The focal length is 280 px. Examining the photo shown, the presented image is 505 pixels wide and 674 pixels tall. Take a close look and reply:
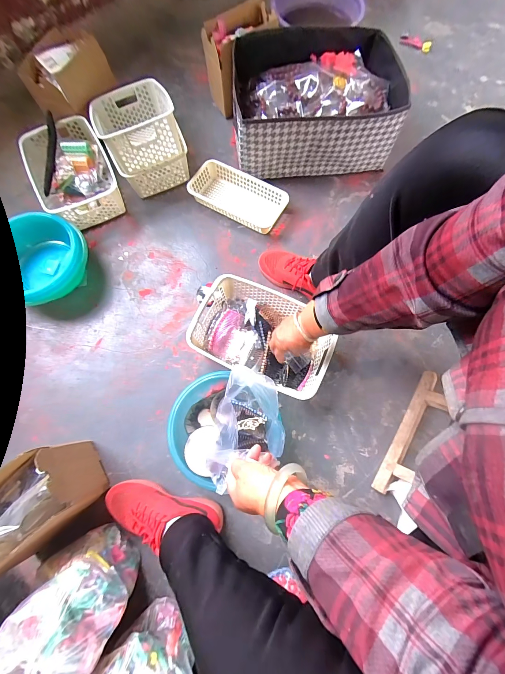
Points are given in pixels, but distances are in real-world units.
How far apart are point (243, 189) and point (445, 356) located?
0.70 metres

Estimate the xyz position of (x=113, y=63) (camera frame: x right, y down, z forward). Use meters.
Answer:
(-0.522, -1.028, 1.056)

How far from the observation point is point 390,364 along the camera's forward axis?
0.67m

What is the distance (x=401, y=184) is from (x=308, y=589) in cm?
44.1

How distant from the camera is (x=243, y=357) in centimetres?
64.5

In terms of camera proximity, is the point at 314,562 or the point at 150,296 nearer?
the point at 314,562

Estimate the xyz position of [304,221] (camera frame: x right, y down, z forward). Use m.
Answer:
(0.147, -0.326, 0.792)

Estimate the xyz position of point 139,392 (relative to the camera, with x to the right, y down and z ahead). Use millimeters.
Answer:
(-267, 131, 665)

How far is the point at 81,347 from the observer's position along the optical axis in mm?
707

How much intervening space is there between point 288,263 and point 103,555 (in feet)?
2.31

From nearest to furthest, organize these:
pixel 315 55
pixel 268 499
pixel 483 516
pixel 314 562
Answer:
pixel 483 516 < pixel 314 562 < pixel 268 499 < pixel 315 55

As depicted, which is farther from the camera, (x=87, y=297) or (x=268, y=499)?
(x=87, y=297)

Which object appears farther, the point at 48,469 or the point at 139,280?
the point at 139,280

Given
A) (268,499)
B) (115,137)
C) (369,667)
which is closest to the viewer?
(369,667)

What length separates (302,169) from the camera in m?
0.80

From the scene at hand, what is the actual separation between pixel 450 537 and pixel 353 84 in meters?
0.98

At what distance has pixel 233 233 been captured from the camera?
77.8cm

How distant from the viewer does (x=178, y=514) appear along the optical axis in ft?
1.67

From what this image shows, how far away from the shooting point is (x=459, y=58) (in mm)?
996

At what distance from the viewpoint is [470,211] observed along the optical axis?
231 mm

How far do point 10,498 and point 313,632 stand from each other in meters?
0.52

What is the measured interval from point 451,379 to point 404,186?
0.747ft

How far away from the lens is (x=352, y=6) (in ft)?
3.31
